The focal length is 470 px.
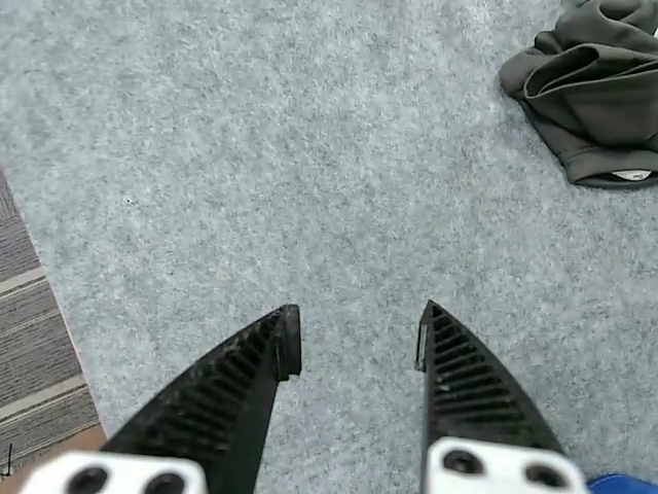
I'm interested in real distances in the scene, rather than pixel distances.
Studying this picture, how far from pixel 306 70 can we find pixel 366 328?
0.615ft

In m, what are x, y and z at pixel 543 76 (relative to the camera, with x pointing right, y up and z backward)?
(0.154, 0.113, -0.321)

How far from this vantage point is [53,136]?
329 millimetres

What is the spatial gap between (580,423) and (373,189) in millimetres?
209

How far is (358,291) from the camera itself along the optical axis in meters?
0.322

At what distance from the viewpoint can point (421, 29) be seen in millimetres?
341

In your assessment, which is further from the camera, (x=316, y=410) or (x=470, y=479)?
(x=316, y=410)

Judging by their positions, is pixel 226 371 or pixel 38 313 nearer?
pixel 226 371

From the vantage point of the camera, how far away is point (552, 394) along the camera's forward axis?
1.037ft

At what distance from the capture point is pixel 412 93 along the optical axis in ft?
1.105

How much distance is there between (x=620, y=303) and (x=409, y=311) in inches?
5.69

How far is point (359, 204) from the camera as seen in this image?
32.8cm

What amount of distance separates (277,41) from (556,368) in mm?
299

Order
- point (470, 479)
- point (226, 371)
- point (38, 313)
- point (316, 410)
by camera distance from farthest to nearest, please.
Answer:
point (38, 313)
point (316, 410)
point (226, 371)
point (470, 479)

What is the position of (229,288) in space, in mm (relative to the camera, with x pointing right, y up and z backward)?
(-60, -32, -319)

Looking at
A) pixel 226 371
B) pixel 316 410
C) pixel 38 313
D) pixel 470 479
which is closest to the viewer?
pixel 470 479

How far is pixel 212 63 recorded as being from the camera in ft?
1.096

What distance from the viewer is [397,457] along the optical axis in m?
0.311

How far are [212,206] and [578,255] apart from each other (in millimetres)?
256

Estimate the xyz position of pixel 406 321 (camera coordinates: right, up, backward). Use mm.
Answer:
(61, -54, -320)

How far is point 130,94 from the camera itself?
33.1cm

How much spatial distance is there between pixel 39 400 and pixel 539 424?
1179 mm

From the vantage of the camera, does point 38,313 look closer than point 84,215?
No
